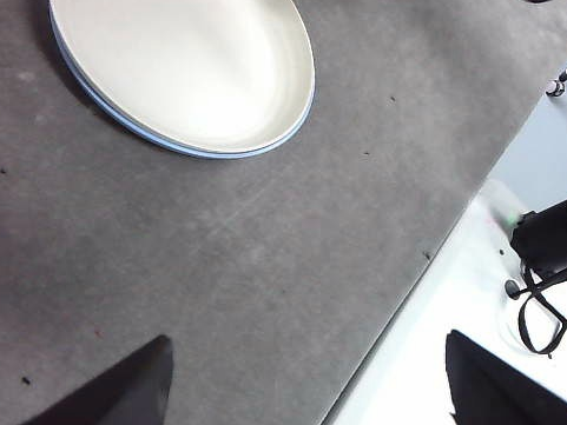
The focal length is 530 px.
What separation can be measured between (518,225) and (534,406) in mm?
495

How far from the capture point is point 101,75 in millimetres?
368

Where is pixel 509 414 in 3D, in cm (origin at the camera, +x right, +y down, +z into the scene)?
(3.7, 3.3, 8.6)

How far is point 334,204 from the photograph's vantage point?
441 mm

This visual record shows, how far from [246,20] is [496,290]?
0.333 metres

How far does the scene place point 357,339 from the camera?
0.402 m

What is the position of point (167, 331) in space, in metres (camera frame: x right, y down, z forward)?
(-0.072, 0.074, 0.337)

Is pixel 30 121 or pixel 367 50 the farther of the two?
pixel 367 50

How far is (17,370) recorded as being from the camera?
292mm

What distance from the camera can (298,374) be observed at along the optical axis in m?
0.368

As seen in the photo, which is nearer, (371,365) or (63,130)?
(63,130)

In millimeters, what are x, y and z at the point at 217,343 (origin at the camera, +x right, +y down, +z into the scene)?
(-43, 85, 350)

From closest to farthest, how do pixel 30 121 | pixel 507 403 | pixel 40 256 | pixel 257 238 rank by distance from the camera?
pixel 507 403, pixel 40 256, pixel 30 121, pixel 257 238

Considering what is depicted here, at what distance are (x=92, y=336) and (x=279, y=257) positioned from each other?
0.140 metres

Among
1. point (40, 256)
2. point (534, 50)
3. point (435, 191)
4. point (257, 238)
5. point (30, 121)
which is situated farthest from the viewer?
point (534, 50)

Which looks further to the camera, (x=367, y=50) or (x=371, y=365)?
(x=367, y=50)

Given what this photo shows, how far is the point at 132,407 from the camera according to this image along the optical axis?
0.100 metres

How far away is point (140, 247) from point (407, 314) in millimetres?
219

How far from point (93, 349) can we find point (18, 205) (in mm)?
95

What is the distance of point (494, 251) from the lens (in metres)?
0.512

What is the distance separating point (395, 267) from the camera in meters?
0.445

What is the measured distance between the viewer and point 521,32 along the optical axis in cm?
69.7
